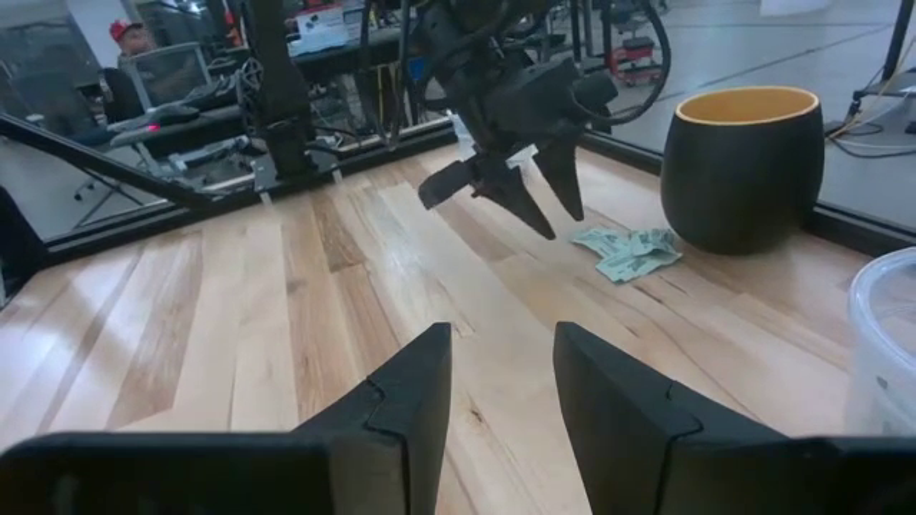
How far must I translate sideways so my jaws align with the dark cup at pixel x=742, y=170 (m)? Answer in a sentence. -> Taken left-right from the claw, the dark cup at pixel x=742, y=170 is located 0.175 meters to the right.
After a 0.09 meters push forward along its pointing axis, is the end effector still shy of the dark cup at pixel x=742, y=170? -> yes
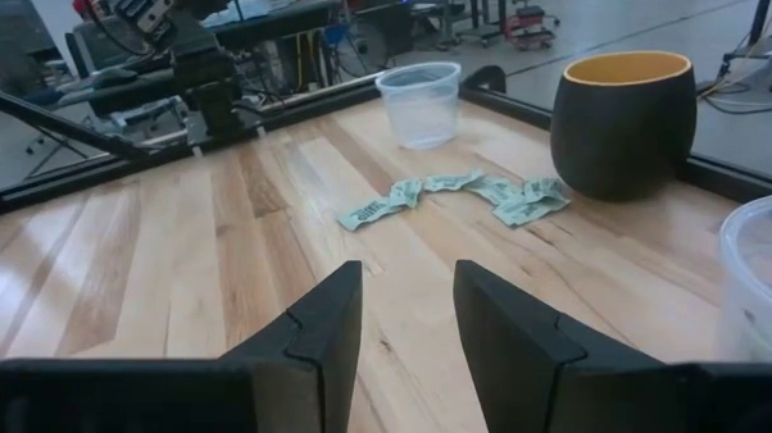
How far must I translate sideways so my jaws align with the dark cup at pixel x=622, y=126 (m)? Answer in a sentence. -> Taken left-right from the claw, the dark cup at pixel x=622, y=126 is located 0.174 meters to the right.
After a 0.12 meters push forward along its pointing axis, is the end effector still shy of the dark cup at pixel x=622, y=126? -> yes
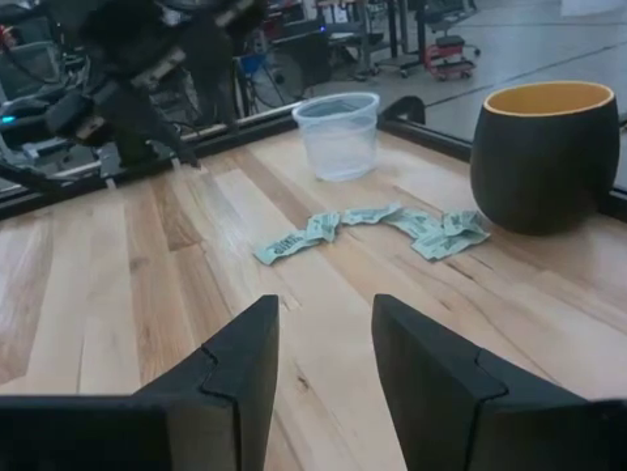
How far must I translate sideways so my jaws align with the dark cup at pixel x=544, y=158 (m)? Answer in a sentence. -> Taken left-right from the claw, the dark cup at pixel x=544, y=158 is located 0.175 meters to the right.
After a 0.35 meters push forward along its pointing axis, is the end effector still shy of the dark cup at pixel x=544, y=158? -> no
